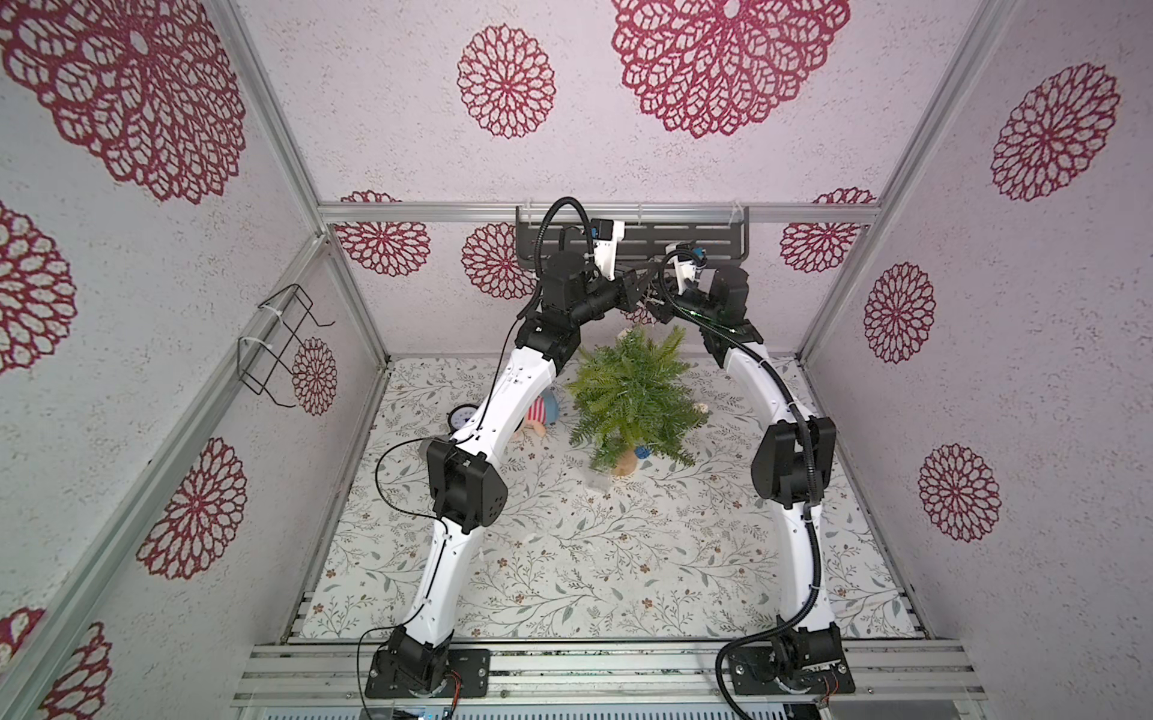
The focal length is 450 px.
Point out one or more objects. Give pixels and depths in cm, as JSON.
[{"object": "small green christmas tree", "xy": [632, 395], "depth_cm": 76.4}, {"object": "small black alarm clock", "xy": [460, 414], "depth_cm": 107.5}, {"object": "clear battery box", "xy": [591, 479], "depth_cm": 96.2}]
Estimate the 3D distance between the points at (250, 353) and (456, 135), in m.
0.536
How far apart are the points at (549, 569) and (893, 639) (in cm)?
63.3
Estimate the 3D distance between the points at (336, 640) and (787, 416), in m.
0.857
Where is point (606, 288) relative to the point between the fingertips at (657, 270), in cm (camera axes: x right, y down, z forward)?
-9.3, 4.7, -5.9
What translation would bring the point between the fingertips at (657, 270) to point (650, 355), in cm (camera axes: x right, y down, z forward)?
-0.8, 14.5, 2.8
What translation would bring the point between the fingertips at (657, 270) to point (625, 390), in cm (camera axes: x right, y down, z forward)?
-5.5, 20.8, -0.2
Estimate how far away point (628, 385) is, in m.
0.768
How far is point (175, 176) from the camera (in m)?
0.625
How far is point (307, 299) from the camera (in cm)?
87.1
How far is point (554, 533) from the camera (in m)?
0.920
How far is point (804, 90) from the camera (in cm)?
79.5
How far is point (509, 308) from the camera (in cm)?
115.8
